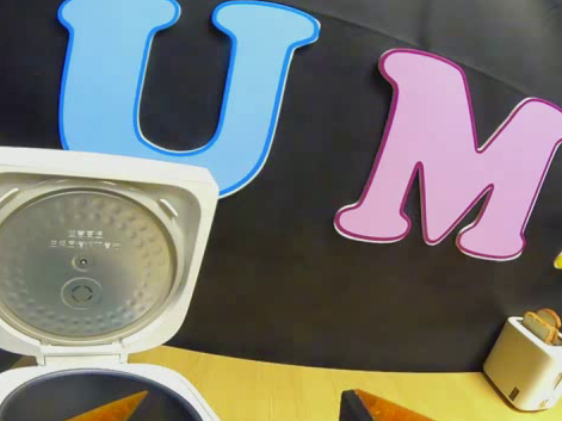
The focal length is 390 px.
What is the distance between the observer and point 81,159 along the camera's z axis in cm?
28.3

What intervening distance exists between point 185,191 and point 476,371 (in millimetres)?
819

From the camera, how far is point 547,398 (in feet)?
1.82

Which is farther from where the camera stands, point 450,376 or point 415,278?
point 450,376

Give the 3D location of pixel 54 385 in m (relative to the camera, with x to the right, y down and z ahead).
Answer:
(-0.230, 0.203, 0.302)

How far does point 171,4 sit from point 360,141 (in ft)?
1.02

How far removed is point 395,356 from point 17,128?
0.79 meters

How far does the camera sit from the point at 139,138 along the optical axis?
0.44 metres

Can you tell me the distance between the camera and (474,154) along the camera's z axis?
1.635 feet

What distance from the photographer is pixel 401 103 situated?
0.46 meters

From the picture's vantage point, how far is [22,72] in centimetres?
39.1

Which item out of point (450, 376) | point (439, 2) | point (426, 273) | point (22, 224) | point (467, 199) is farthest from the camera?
point (450, 376)

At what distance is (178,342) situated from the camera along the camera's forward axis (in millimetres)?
621

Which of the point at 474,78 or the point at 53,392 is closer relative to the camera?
the point at 53,392

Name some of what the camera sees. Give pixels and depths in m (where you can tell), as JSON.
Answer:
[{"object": "wooden table", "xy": [279, 398], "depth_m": 0.572}, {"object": "white toaster", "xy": [533, 364], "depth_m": 0.581}, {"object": "dark inner pot", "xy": [94, 403]}]

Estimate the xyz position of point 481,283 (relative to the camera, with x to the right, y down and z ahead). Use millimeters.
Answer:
(367, 144, 615)

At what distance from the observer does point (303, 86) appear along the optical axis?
0.45 m

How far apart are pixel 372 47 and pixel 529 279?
0.55 meters
